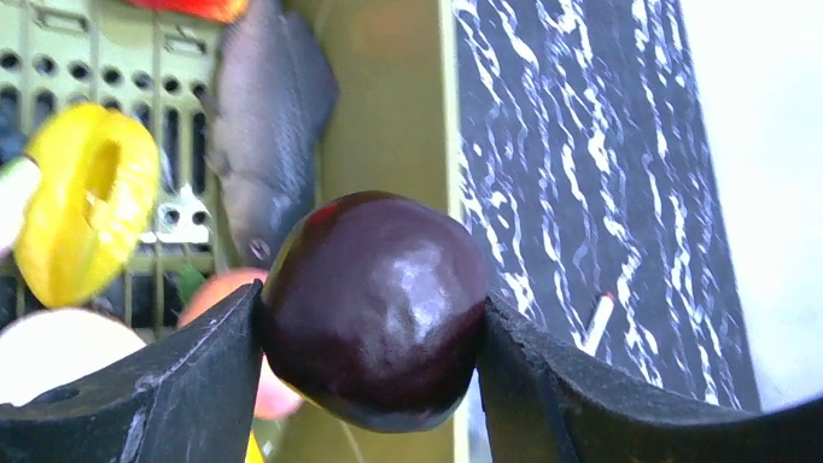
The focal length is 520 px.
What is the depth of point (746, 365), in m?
0.694
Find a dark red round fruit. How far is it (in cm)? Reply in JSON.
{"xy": [368, 317], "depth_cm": 11.3}
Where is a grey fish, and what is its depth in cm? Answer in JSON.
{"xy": [276, 87], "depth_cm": 28.9}
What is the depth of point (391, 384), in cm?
11.4
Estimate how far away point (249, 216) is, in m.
0.289
